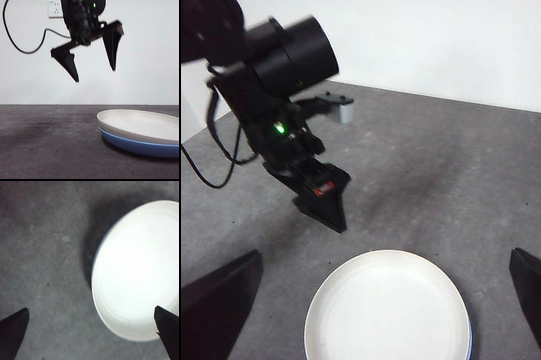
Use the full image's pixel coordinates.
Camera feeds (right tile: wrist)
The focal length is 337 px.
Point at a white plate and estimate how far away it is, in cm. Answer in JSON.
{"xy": [387, 309], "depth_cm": 45.7}
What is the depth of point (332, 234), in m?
0.570
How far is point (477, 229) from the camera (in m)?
0.547
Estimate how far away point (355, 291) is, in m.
0.479
